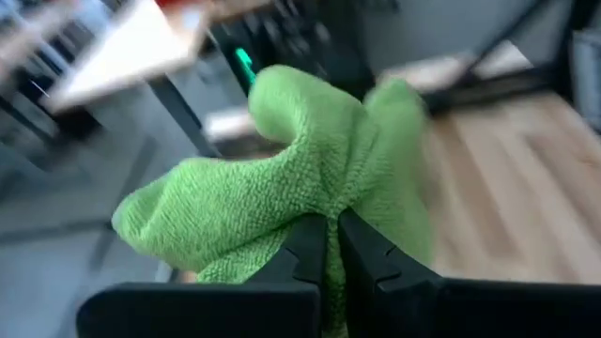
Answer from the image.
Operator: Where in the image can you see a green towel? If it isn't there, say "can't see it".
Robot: 324,201
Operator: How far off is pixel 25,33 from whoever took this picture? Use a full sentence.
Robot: The distance between the lens and pixel 25,33 is 247.9cm.
